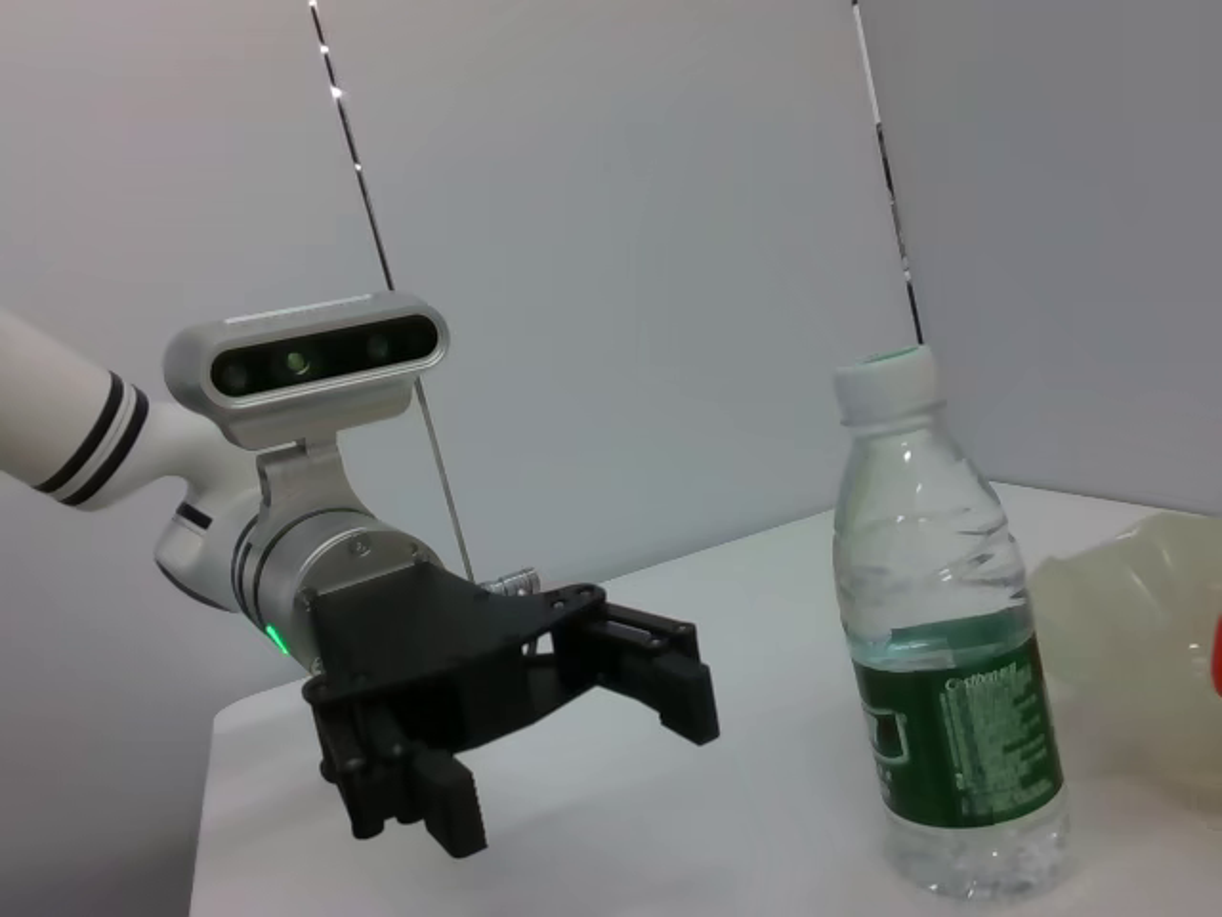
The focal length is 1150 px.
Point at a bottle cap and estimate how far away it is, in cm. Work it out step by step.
Position in the image: (888, 386)
Edges: (838, 400), (936, 375)
Span in the image = √((936 − 838)² + (400 − 375)²) = 101 px
True span ≈ 3.1 cm
Distance from the camera = focal length × true span ÷ span in the image = 1150 × 3.1 ÷ 101 = 35.3 cm
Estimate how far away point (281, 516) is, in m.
0.416
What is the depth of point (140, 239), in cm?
78.3
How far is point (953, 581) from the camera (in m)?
0.360
